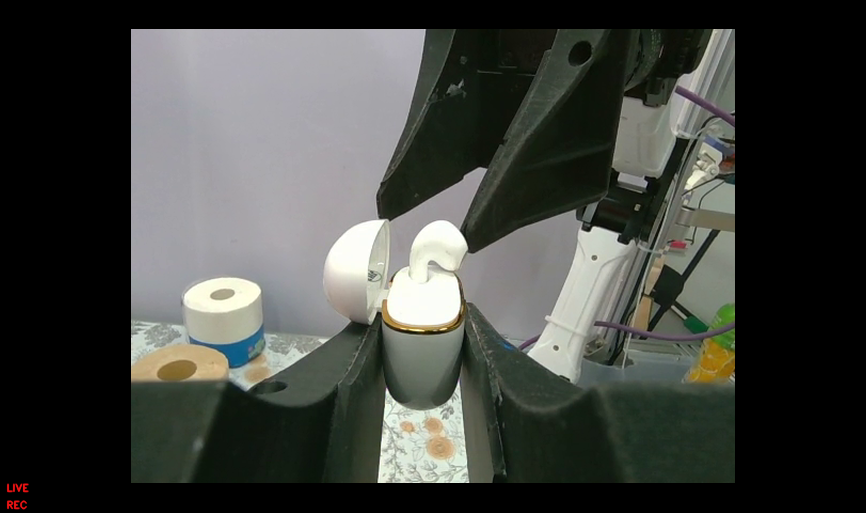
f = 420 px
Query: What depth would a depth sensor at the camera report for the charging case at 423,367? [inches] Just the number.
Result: 4.2
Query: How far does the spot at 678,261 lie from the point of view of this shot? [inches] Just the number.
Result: 71.5
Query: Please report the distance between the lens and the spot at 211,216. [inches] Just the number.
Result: 27.8
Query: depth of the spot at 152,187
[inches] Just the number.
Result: 26.8
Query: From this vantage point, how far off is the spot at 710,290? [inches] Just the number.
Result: 98.3
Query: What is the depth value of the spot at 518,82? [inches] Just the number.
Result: 7.8
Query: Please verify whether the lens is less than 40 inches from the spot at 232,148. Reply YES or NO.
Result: YES
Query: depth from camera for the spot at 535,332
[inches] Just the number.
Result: 34.1
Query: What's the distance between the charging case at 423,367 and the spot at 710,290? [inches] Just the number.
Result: 114.9
